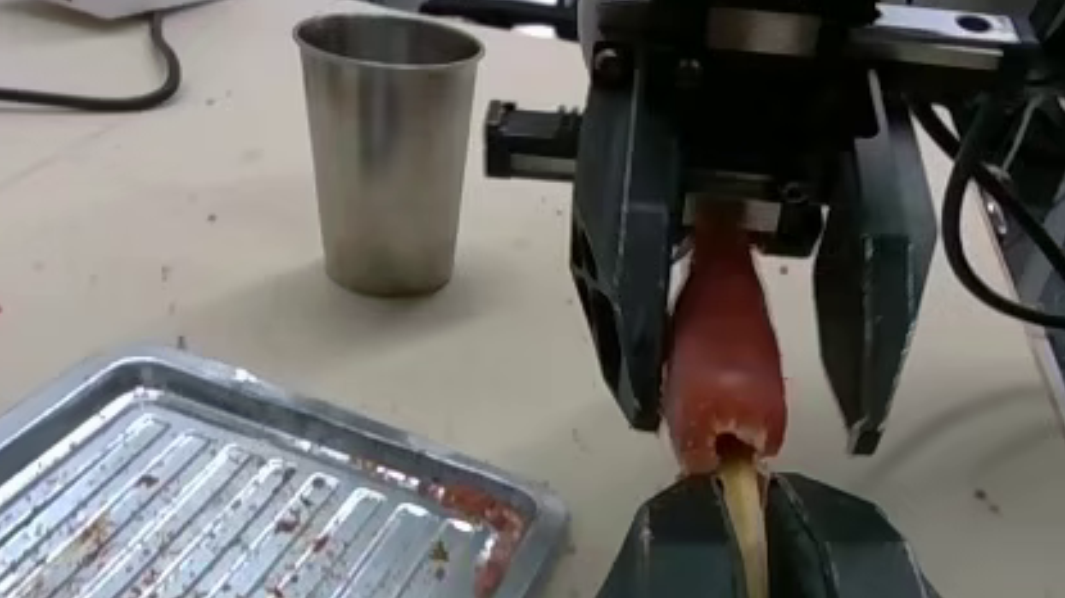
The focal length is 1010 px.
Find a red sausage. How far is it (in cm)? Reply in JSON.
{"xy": [722, 375], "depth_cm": 12.7}
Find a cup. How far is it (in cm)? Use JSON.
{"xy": [386, 78], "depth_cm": 31.8}
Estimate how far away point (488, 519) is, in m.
0.262
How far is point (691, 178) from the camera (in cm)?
17.3
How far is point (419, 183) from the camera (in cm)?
34.5
